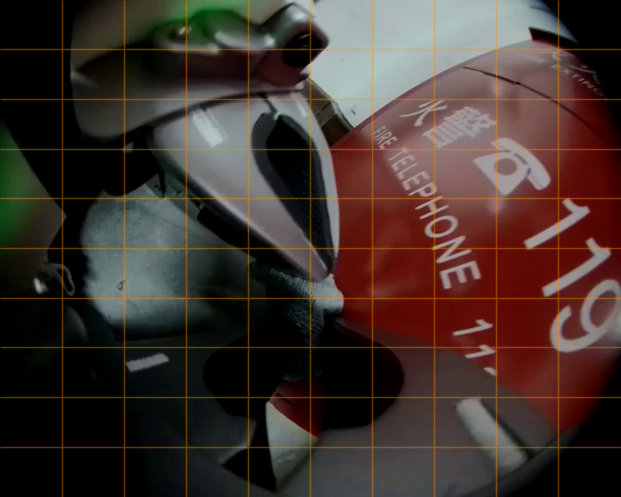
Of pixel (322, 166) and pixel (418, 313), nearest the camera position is pixel (418, 313).
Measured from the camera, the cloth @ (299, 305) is three inches away.
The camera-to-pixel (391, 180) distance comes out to four inches.
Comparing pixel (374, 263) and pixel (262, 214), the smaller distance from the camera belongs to pixel (262, 214).
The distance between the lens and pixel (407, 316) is three inches.
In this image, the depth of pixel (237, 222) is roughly two inches.
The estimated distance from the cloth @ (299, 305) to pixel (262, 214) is two inches.
